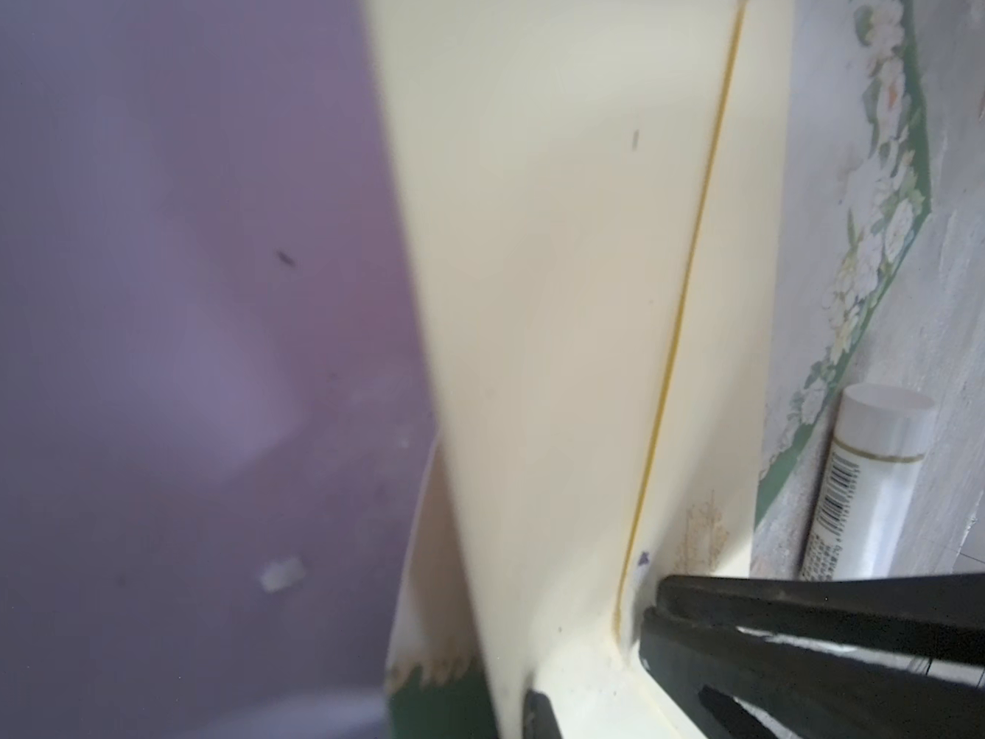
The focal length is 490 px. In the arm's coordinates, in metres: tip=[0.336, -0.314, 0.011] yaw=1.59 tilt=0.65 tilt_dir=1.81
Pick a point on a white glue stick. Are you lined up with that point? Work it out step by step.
White glue stick: at (882, 435)
Where the gripper would land if lowered vertically: (490, 699)
Offset right in the image ≈ 0.144 m
Offset up in the image ≈ 0.023 m
Image right, in the arm's axes = (cos(yaw), sin(yaw)) = (cos(1.59), sin(1.59)) = (-0.019, 1.000)
Image up, in the arm's axes = (-sin(yaw), cos(yaw)) = (-1.000, -0.019)
Move = offset right × image right + offset up × image up = 0.144 × (-0.019, 1.000) + 0.023 × (-1.000, -0.019) = (-0.026, 0.144) m
Goal = tip + move = (0.336, -0.314) + (-0.026, 0.144) = (0.310, -0.170) m
Distance to move = √((-0.026)² + 0.144²) = 0.146 m
Lined up (within 0.02 m)? 0.146 ≥ 0.02, so no
